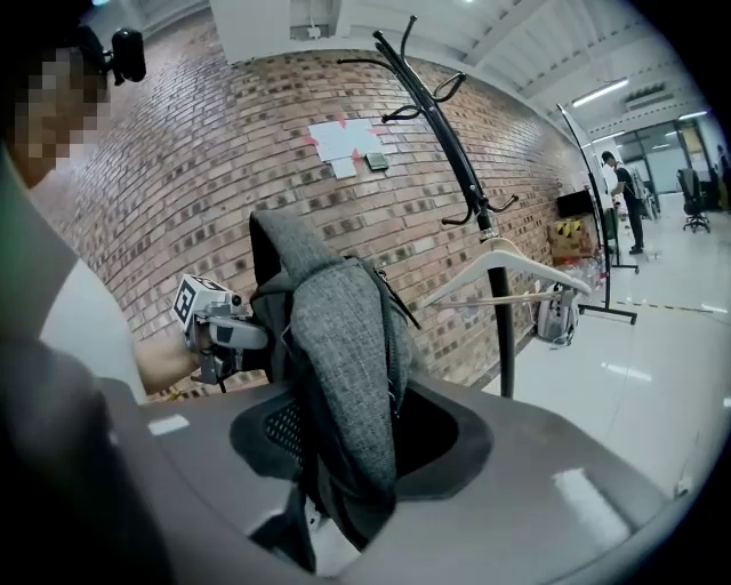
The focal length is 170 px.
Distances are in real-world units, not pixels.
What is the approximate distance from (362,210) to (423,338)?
64.9 centimetres

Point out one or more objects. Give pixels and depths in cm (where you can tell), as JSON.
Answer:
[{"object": "bag", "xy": [337, 366]}, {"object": "coat rack", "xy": [474, 205], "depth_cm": 36.9}]

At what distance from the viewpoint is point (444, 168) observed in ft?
2.510

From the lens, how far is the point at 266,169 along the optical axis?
563 millimetres

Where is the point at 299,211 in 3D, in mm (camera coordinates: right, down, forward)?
(-258, -309, 617)

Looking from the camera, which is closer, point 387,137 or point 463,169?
point 463,169

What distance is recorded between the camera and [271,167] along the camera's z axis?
1.859 ft

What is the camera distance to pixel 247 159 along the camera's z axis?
21.03 inches

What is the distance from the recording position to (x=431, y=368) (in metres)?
0.833

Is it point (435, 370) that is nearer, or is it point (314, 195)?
point (314, 195)

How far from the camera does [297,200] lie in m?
0.610

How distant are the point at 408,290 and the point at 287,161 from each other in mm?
763

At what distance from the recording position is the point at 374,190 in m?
0.683

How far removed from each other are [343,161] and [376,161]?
15.0 centimetres

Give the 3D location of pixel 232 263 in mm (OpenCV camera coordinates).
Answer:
(-515, -106, 567)

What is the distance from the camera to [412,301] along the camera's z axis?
30.32 inches

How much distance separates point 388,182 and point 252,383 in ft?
3.435

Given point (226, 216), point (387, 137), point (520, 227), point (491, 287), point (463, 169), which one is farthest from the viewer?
point (520, 227)
